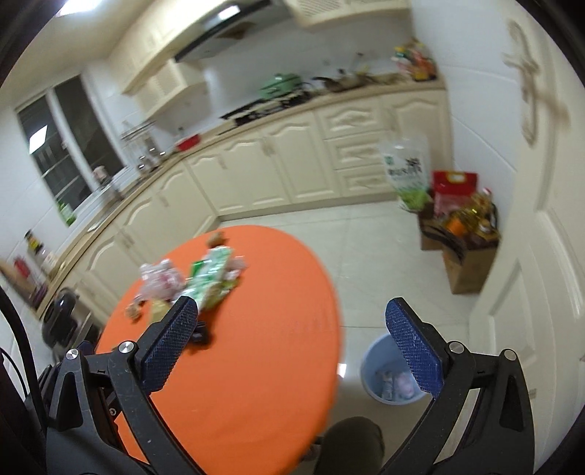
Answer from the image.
Question: Point to the blue trash bin, then give the depth in cm.
Answer: x=388, y=376, 65.9 cm

Question: Locate the table and estimate the distance from the camera (cm).
Answer: x=249, y=384, 22.1 cm

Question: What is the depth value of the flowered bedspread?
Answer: I'd need a view that shows the flowered bedspread, and this one doesn't.

